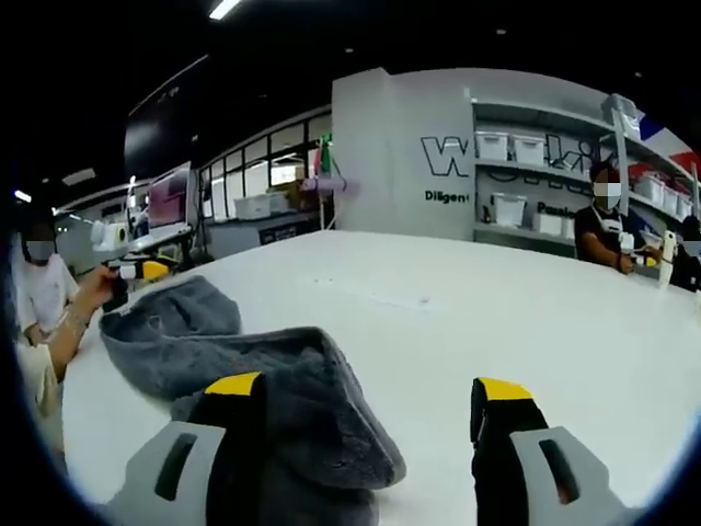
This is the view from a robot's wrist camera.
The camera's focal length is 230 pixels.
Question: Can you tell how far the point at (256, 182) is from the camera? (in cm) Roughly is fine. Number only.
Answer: 450

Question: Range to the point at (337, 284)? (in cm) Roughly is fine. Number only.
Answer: 47

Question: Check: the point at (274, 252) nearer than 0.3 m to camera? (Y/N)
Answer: N

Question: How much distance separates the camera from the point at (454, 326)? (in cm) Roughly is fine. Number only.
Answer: 31

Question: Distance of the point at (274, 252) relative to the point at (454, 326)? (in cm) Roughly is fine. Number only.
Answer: 64

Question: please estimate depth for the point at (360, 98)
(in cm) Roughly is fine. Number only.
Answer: 226

